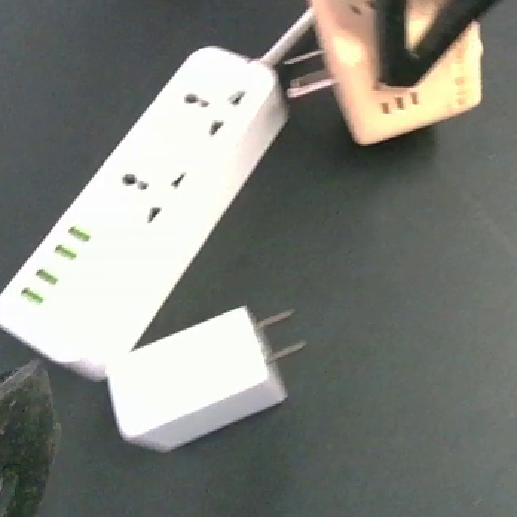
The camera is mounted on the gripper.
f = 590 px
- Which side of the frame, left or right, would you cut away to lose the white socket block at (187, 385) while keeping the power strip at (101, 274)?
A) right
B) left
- A)
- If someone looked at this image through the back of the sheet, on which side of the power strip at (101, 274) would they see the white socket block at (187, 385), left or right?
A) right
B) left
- B)
